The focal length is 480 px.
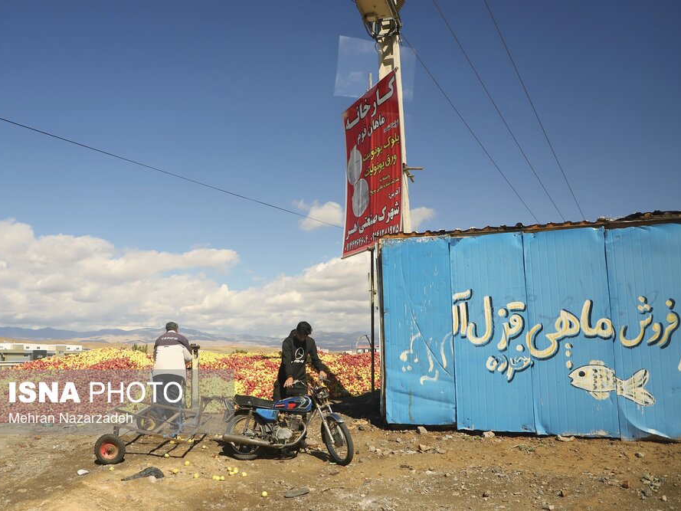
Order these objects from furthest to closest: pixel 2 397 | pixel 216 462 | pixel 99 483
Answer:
pixel 2 397 > pixel 216 462 > pixel 99 483

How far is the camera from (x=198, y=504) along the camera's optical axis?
610 cm

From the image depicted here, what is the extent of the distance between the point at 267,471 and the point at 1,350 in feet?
57.0

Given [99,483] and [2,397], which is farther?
[2,397]

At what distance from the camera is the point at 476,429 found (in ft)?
30.6

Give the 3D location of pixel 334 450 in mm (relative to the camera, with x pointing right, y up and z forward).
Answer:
(-93, -3095, 7692)

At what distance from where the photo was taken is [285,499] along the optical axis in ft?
20.7

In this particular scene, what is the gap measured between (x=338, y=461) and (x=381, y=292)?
3711 millimetres

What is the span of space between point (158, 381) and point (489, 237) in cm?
681

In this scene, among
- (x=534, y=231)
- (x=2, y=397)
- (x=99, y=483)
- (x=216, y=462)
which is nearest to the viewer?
(x=99, y=483)

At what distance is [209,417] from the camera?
27.7 ft

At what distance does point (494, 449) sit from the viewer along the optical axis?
8.51 metres

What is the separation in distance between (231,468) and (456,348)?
475 centimetres

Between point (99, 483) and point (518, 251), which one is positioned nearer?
point (99, 483)

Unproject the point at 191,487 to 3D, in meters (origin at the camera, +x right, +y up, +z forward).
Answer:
(-2.01, -3.15, 6.62)

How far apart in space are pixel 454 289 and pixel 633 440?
4.09 m

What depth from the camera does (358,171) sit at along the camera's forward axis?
14.6 meters

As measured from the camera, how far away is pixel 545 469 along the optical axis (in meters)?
7.38

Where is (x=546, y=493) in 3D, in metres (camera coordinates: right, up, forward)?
(2.74, -3.16, 6.38)

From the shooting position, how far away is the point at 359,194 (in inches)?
569

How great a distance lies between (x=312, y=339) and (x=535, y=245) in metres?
4.74

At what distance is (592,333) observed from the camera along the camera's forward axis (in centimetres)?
895

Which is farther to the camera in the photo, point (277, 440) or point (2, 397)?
point (2, 397)
